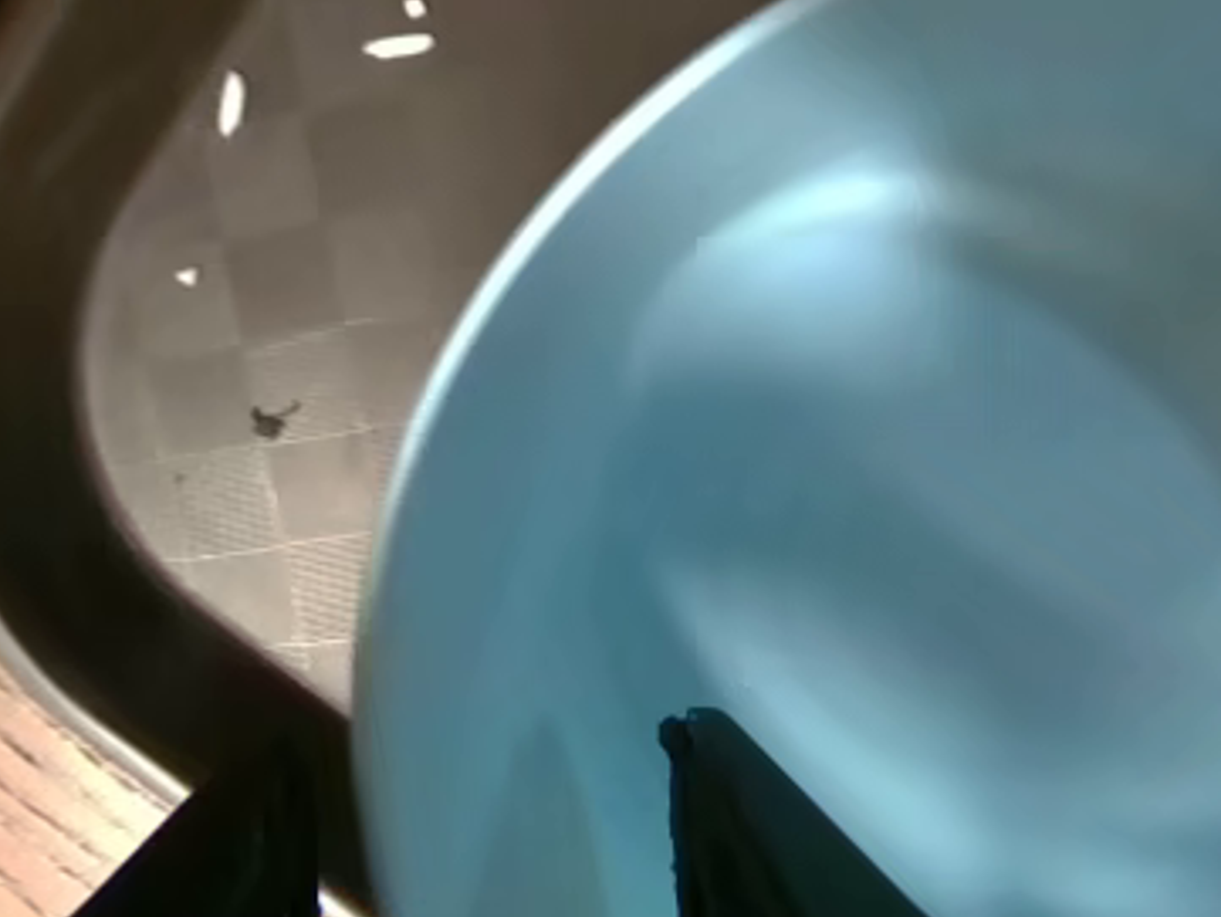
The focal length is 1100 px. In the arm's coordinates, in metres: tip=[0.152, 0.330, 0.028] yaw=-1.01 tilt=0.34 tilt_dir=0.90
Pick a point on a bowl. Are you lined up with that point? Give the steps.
Bowl: pixel (955, 448)
Where the gripper would land: (504, 677)
Gap right in the image ~ 0.048 m
Gap up in the image ~ 0.029 m
Image right, in the arm's axes = (cos(yaw), sin(yaw)) = (cos(-1.01), sin(-1.01)) = (0.532, -0.847)
Image up, in the arm's axes = (-sin(yaw), cos(yaw)) = (0.847, 0.532)
Move = gap right * image right + gap up * image up = 0.048 * (0.532, -0.847) + 0.029 * (0.847, 0.532) = (0.050, -0.025) m
New position = tip + move = (0.152, 0.330) + (0.050, -0.025) = (0.202, 0.305) m
Length of the move = sqrt(0.050**2 + (-0.025)**2) = 0.056 m
Lined up (within 0.02 m)? 0.056 >= 0.02, so no
